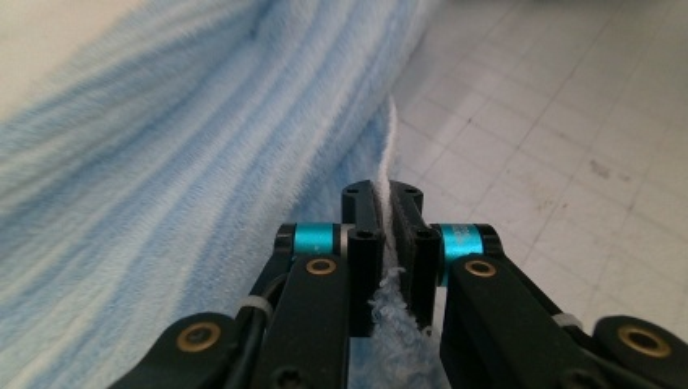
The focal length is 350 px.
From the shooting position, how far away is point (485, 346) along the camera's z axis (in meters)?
0.057

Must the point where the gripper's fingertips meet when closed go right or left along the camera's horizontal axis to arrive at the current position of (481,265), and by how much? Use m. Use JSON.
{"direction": "right", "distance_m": 0.018}

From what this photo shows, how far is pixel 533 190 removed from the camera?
141 millimetres

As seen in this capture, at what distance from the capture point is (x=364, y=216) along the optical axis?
8.8cm

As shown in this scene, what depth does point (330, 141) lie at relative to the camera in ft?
0.427

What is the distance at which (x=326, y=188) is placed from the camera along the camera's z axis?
0.128 metres

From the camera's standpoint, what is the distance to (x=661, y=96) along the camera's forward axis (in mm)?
169

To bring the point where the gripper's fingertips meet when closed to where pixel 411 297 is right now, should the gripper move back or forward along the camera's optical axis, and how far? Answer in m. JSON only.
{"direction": "back", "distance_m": 0.032}

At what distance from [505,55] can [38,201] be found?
22.3cm

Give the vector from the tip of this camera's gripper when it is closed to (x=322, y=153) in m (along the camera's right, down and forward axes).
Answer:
(-0.018, -0.022, 0.014)

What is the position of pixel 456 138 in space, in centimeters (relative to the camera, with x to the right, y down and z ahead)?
(4.9, -2.5, 15.5)

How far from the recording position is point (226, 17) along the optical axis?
15.5cm

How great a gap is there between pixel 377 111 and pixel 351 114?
2.2cm

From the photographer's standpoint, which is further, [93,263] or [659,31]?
[659,31]

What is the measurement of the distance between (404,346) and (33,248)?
0.443ft

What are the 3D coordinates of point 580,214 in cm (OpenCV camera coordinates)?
(9.1, 0.8, 13.5)

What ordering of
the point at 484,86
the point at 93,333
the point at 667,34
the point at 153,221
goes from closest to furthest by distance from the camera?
1. the point at 93,333
2. the point at 153,221
3. the point at 484,86
4. the point at 667,34

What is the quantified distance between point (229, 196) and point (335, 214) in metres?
0.037

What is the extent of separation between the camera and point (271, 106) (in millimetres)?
146

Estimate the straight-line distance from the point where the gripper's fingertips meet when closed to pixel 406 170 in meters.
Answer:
0.037

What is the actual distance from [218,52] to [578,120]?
0.552ft

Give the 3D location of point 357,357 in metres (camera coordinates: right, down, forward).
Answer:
(0.003, 0.041, 0.088)

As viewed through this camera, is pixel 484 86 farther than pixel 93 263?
Yes

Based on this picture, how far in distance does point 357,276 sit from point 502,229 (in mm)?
76

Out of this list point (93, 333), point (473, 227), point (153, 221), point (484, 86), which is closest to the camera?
point (473, 227)

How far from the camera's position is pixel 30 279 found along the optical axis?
12.1 cm

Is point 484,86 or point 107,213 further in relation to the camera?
point 484,86
